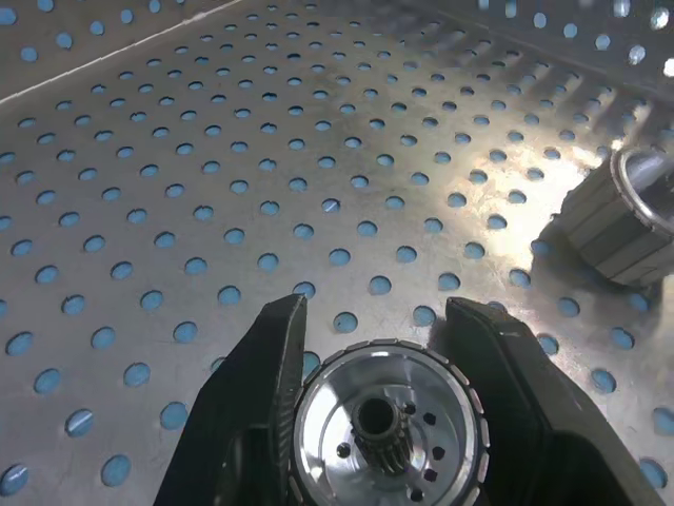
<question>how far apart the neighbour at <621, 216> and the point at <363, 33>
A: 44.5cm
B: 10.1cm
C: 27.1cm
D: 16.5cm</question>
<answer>D</answer>
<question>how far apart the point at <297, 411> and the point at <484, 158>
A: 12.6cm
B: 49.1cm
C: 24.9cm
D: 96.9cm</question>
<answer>A</answer>
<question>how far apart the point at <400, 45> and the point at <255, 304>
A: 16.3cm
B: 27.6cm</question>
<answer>A</answer>
